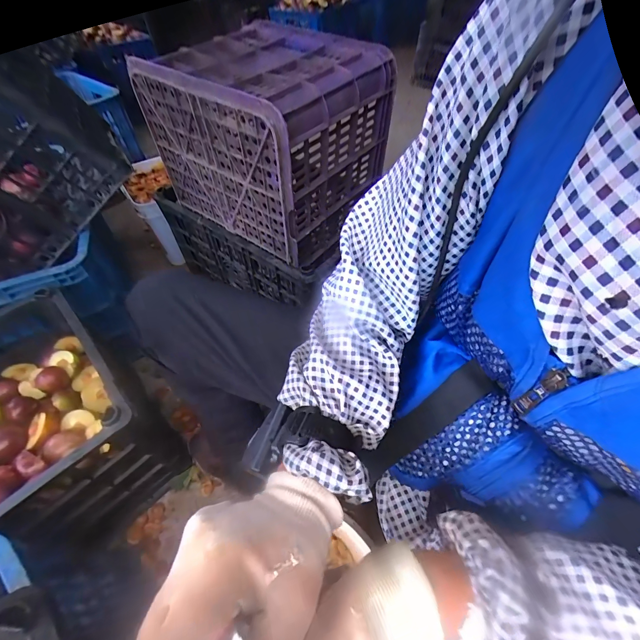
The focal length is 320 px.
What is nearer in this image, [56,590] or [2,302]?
[56,590]

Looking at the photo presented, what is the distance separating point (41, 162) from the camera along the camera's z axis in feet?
1.728

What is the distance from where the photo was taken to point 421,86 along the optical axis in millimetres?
1999

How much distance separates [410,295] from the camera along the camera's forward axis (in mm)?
262

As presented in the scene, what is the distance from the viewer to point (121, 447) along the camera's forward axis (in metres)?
0.471

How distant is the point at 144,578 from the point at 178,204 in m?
0.718

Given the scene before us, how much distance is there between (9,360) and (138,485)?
33.7 cm

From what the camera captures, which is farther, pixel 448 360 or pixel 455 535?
pixel 448 360

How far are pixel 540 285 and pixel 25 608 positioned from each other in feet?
1.449

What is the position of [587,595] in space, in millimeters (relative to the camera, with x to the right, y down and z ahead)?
(155, 159, 183)

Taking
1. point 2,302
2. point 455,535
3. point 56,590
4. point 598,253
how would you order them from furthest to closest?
point 2,302, point 56,590, point 455,535, point 598,253

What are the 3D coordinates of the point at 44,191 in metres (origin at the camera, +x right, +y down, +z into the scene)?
(-0.486, -0.226, 0.557)

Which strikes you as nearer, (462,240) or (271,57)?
(462,240)

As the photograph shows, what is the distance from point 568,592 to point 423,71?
2.502 meters

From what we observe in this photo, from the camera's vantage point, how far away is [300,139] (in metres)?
0.460

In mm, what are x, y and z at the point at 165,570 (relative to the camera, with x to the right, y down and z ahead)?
(-263, 425, 536)

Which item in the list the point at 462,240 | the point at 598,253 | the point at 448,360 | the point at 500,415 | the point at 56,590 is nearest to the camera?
the point at 598,253

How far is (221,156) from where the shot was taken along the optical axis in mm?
539

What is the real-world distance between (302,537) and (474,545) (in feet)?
0.348

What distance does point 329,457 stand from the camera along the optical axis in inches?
8.81

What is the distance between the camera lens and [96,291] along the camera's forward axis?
0.627m

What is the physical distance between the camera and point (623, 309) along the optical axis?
4.44 inches

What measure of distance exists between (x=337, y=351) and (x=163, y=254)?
1016mm
